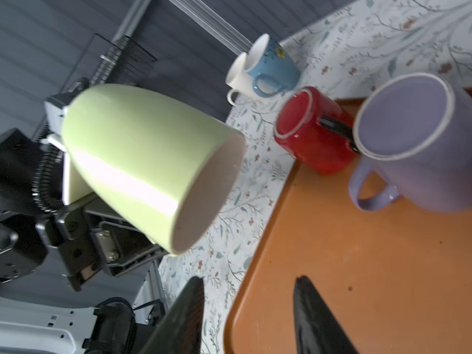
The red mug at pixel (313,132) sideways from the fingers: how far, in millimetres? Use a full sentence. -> The arm's lateral step to align the jaws with the red mug at pixel (313,132) is 79 mm to the right.
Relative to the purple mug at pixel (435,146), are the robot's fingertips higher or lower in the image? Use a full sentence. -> The robot's fingertips are lower in the image.
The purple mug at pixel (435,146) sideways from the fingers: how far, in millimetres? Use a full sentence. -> The arm's lateral step to align the jaws with the purple mug at pixel (435,146) is 125 mm to the right.
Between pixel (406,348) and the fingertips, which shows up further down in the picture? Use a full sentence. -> Pixel (406,348) is further down in the picture.
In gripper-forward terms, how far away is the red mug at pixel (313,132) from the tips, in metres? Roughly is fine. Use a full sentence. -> Looking down the gripper's axis, the fingertips are behind the red mug at pixel (313,132) by 0.21 m.
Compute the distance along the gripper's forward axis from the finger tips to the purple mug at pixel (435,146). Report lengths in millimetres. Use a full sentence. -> The gripper's remaining advance to be level with the purple mug at pixel (435,146) is 82 mm.
